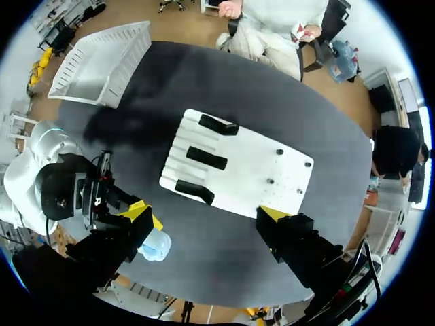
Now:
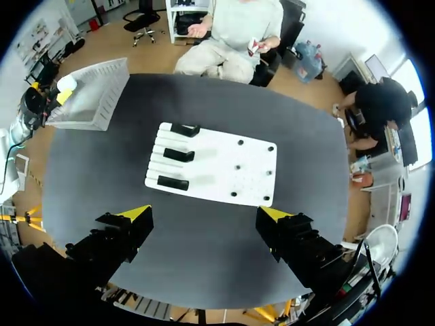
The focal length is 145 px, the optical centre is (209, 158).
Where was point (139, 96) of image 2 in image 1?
[161, 69]
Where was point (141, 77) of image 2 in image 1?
[164, 47]
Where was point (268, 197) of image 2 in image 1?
hidden
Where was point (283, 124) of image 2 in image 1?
[324, 137]
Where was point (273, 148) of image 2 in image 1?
[310, 164]
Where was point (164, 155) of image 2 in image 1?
[188, 155]
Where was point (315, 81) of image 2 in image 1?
[346, 83]
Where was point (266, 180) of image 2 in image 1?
[294, 198]
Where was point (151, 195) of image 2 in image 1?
[164, 196]
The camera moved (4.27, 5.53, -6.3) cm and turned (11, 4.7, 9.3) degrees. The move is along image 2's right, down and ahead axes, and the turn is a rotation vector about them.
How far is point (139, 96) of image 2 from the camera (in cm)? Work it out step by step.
In image 1: (161, 69)
Lens distortion: too large to triangulate
Estimated depth ~ 36.6 cm
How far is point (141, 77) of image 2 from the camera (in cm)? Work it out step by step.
In image 1: (164, 47)
Lens distortion: too large to triangulate
Estimated depth ~ 38.5 cm
